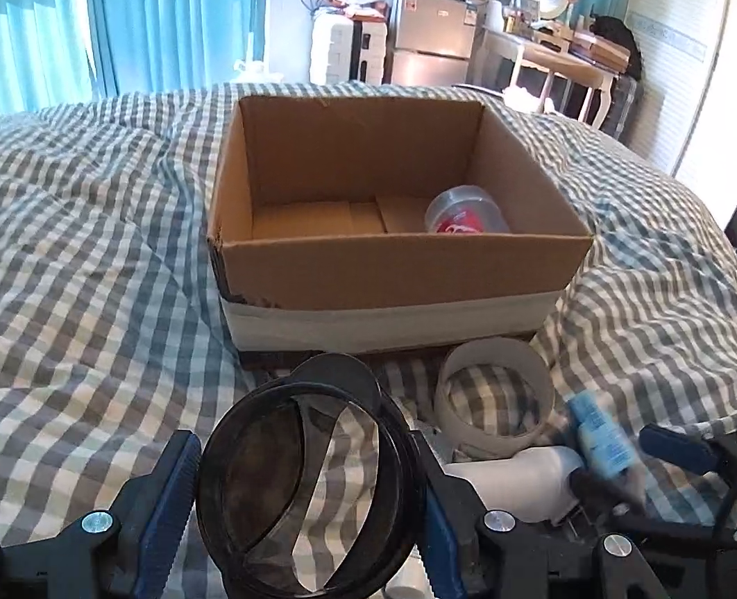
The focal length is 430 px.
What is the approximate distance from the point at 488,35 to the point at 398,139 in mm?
2151

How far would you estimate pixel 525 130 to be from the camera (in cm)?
62.0

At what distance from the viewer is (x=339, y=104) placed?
1.075 ft

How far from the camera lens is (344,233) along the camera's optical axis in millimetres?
365

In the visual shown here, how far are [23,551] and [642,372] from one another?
12.92 inches

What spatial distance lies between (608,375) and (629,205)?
0.306 m

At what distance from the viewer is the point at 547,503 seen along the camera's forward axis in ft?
0.653

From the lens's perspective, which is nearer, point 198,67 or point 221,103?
point 221,103

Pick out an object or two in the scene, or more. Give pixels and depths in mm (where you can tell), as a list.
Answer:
- red label [459, 227]
- open cardboard box [402, 266]: 214 mm

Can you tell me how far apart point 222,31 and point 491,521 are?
7.903ft

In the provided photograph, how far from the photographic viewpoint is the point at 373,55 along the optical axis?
1682mm

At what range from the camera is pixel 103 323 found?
21.9cm

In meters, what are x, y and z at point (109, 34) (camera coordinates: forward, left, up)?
(1.580, 1.232, 1.410)

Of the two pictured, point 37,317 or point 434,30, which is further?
point 434,30

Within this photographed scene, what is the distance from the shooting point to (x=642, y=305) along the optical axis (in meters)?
0.327

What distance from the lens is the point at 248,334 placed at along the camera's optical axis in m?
0.237

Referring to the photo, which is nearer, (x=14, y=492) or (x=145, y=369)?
(x=14, y=492)

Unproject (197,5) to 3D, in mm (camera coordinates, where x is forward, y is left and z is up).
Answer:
(1673, 782, 1530)
